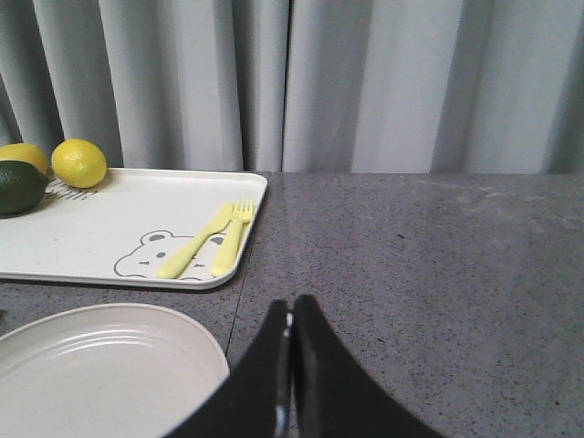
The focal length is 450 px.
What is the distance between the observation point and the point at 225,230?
52.1 centimetres

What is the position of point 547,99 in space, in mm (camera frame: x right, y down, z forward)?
(362, -152, 634)

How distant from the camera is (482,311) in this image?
39.9cm

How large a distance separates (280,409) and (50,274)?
42.6 cm

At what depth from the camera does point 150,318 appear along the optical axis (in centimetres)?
36.4

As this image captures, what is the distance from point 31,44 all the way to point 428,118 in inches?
23.18

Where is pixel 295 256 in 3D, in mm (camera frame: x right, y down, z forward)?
(6, 52, 479)

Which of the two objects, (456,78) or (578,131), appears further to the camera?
(578,131)

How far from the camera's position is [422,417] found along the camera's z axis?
0.303 metres

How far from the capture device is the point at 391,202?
59.8cm

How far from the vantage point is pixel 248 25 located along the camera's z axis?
0.618m

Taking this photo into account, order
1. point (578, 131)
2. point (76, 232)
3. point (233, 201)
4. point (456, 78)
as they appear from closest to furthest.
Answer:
1. point (76, 232)
2. point (233, 201)
3. point (456, 78)
4. point (578, 131)

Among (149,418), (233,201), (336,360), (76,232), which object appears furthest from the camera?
(233,201)

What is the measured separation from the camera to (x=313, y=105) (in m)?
0.652

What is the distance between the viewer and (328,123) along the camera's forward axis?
68.5 cm

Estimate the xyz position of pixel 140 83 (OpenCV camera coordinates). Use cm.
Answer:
(-21.6, -18.2, 66.0)

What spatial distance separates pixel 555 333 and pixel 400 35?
0.420 metres

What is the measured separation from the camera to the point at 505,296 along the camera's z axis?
1.376 feet

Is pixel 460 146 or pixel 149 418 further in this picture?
pixel 460 146

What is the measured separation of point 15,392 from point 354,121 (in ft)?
1.770

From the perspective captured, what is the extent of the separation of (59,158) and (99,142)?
134mm

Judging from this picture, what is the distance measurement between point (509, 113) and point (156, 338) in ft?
1.884

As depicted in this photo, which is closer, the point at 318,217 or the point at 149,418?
the point at 149,418
